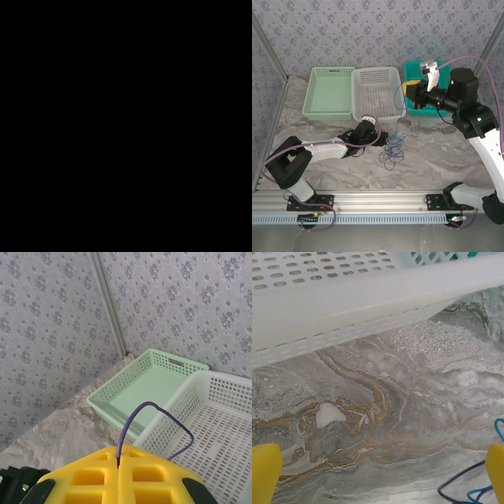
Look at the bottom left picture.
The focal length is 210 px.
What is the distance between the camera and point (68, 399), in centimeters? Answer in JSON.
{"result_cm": 90.8}
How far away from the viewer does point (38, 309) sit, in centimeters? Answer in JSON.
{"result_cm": 70.0}
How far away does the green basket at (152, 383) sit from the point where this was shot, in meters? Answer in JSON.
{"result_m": 0.780}
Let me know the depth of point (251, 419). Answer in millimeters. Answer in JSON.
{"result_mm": 560}
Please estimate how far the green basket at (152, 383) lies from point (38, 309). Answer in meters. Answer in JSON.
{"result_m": 0.485}
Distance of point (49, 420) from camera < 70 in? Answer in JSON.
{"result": true}
